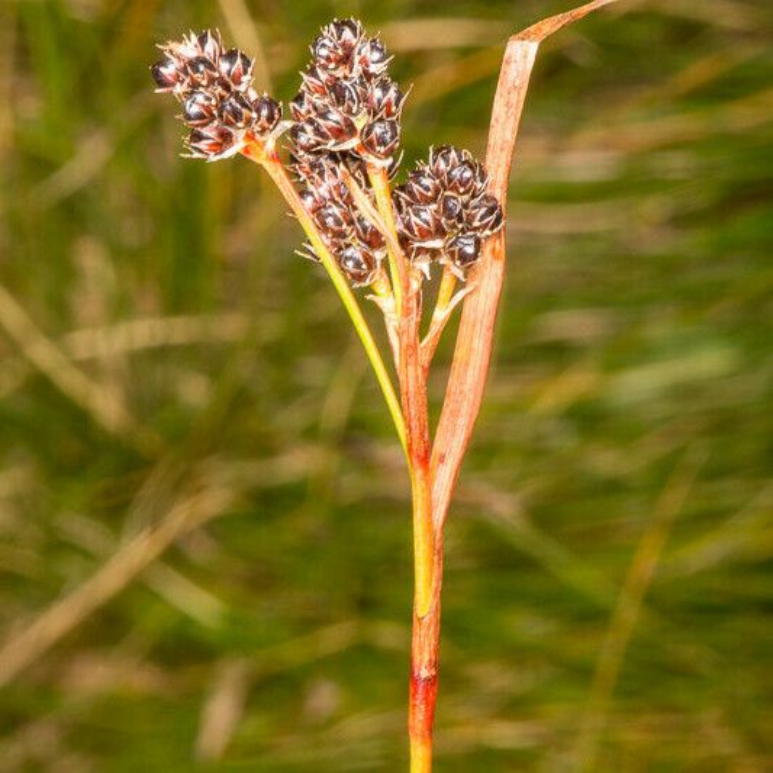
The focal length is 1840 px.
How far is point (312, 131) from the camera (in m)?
0.123
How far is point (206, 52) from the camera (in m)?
0.121
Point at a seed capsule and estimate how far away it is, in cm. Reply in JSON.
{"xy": [211, 142], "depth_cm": 12.0}
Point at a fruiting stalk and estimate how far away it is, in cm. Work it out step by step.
Pixel: (335, 277)
Edge pixels: (260, 144), (405, 448)
Span in pixels = sqrt((405 - 260)^2 + (448 - 144)^2) = 337 px
Real span: about 2.2 cm
Depth = focal length * real span / span in pixels = 1840 * 2.2 / 337 = 12.0 cm
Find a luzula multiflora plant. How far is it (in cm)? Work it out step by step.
Pixel: (383, 244)
Edge pixels: (325, 29), (430, 766)
Span in pixels = sqrt((430 - 325)^2 + (766 - 29)^2) = 744 px
Real span: about 4.9 cm
Depth = focal length * real span / span in pixels = 1840 * 4.9 / 744 = 12.1 cm
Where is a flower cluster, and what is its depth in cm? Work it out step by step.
Pixel: (334, 147)
Edge pixels: (168, 42), (482, 240)
Span in pixels = sqrt((482 - 168)^2 + (240 - 42)^2) = 371 px
Real span: about 2.4 cm
Depth = focal length * real span / span in pixels = 1840 * 2.4 / 371 = 11.9 cm
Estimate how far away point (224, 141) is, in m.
0.120
